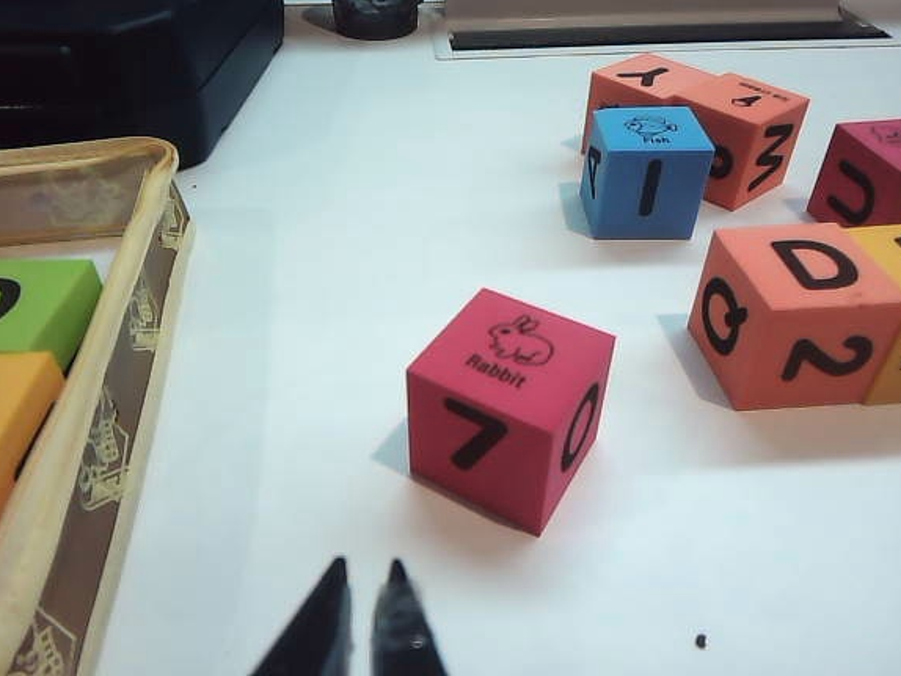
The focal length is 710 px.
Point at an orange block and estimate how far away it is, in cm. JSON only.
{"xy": [791, 317], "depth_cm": 24.6}
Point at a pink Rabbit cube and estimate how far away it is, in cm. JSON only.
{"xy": [512, 408], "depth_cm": 20.9}
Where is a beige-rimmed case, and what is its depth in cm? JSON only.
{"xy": [79, 443], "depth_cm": 20.4}
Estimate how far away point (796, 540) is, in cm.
23.1
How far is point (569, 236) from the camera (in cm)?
37.1
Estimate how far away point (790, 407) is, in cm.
27.6
